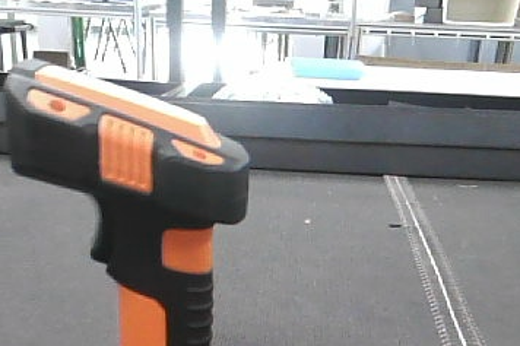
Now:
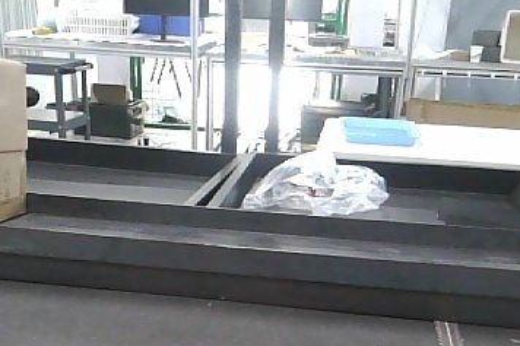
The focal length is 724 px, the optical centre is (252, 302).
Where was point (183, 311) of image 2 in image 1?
hidden
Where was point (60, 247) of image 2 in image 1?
out of view
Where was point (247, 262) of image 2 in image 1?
hidden
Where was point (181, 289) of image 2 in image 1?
hidden
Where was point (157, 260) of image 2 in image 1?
hidden
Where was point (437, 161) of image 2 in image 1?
[383, 88]
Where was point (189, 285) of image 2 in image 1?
hidden
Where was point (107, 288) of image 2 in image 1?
hidden
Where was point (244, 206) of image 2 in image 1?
hidden
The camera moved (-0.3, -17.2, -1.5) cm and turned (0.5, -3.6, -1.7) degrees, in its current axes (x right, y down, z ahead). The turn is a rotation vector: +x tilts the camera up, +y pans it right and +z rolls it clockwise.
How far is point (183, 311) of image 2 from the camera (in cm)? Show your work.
Match in image 1: hidden, so can't triangulate
Depth by eye ≈ 92.3 cm
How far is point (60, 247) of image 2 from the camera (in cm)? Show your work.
Match in image 1: out of view, so can't triangulate
Depth by eye ≈ 96.4 cm
